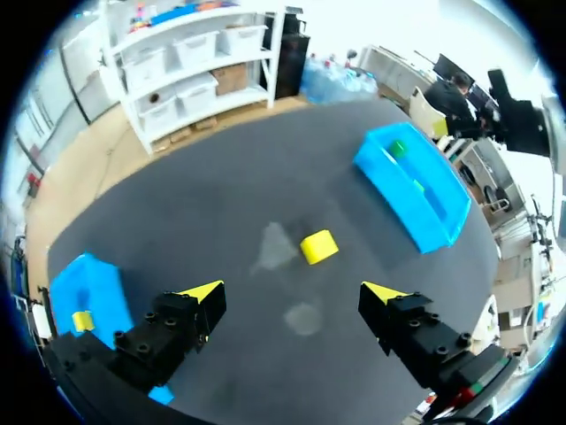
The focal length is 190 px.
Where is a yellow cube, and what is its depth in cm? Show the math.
Position in the image: (319, 245)
Opposite edges: (313, 235), (325, 259)
Size in the image = √((325 - 313)² + (259 - 235)²) = 27 px
True size ≈ 3.2 cm
Distance = focal length · true size / size in the image = 190 · 3.2 / 27 = 22.5 cm
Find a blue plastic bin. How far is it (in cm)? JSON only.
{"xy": [409, 194], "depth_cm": 24.8}
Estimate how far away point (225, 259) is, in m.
0.229
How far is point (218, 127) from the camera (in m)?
1.308
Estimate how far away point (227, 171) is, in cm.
28.6
